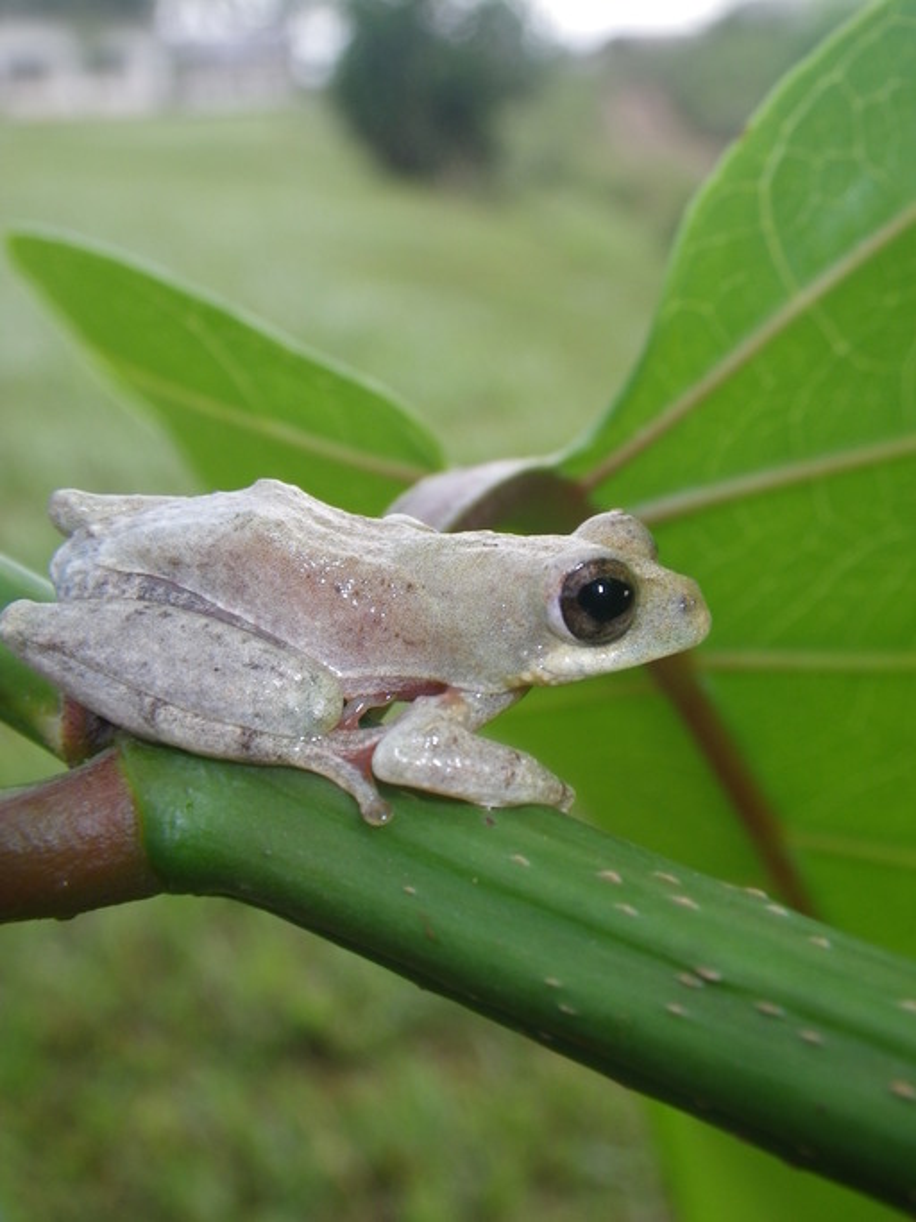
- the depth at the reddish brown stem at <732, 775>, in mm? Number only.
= 112
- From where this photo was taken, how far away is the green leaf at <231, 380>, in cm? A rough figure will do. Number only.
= 11
